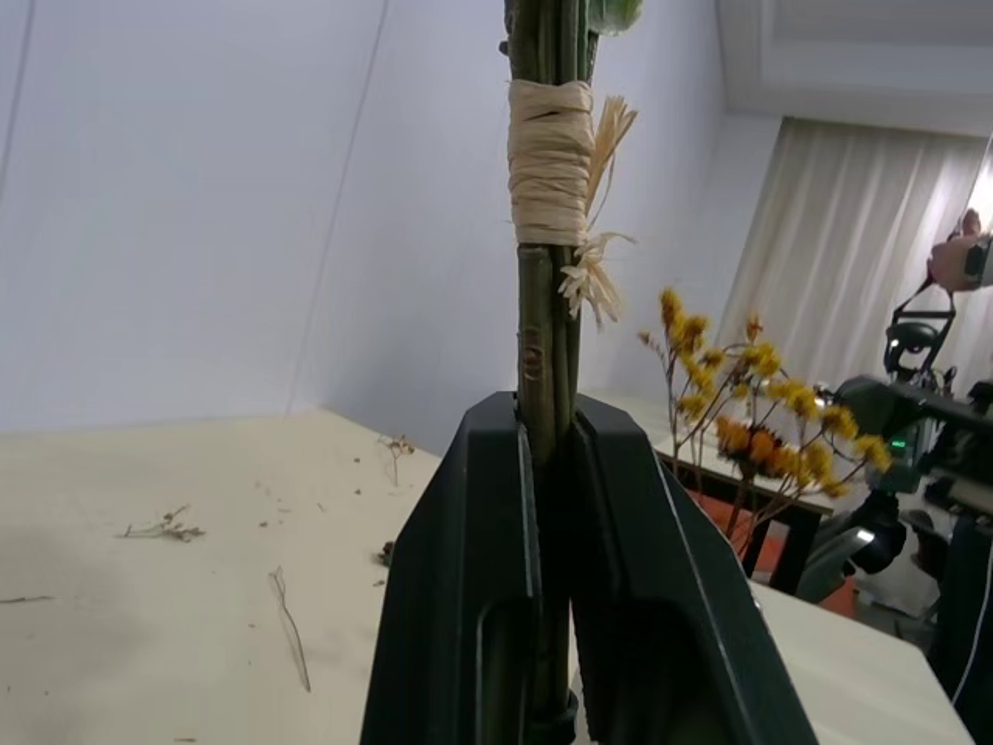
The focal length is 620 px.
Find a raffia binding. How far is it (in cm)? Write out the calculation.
Location: (553, 163)
Opposite edges: (568, 301), (573, 82)
Size in pixels = sqrt((573 - 568)^2 + (301 - 82)^2) = 219 px
True size ≈ 3.0 cm
Distance = focal length * true size / size in pixels = 620 * 3.0 / 219 = 8.5 cm
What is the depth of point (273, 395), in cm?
75.2
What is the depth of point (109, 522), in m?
0.38
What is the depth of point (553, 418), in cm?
8.1
